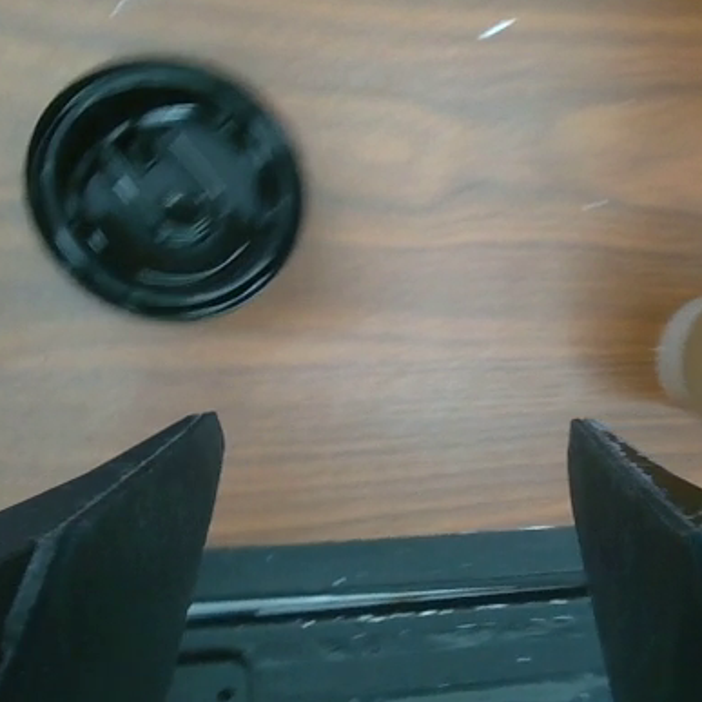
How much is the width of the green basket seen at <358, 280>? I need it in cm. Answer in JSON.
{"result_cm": null}
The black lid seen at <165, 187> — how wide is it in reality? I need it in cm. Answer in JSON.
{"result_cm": 9.2}
